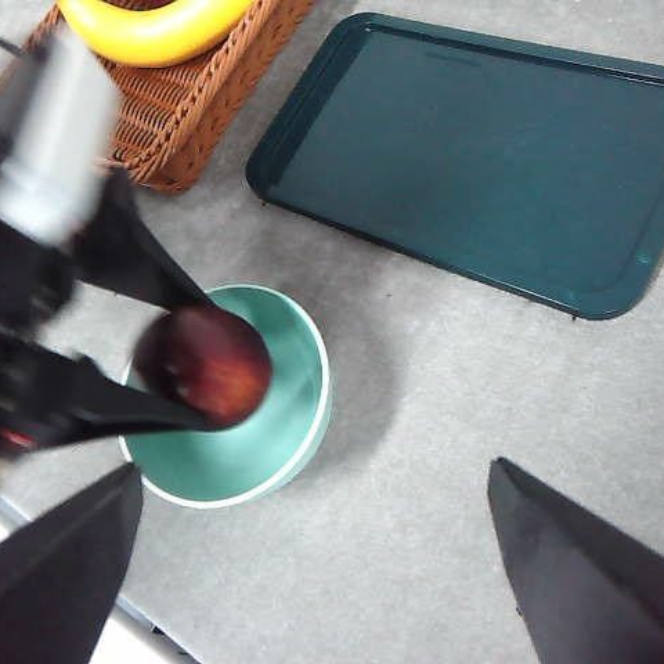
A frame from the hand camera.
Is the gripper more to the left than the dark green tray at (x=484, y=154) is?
yes
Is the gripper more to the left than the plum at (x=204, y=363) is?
no
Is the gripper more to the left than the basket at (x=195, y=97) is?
no
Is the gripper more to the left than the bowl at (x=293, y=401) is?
no
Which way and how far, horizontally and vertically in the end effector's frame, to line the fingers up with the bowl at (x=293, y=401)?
It's 1.2 cm left and 9.3 cm down in the gripper's frame.
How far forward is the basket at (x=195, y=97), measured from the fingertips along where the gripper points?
The basket at (x=195, y=97) is 32.6 cm ahead.
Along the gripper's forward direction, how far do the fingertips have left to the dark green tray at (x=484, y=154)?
29.7 cm.
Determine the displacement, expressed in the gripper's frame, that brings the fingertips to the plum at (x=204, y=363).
The hand-frame displacement from the fingertips to the plum at (x=204, y=363) is 4.9 cm left, 3.9 cm down and 14.3 cm forward.
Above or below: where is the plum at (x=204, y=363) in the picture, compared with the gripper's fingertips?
In the picture, the plum at (x=204, y=363) is above the gripper's fingertips.
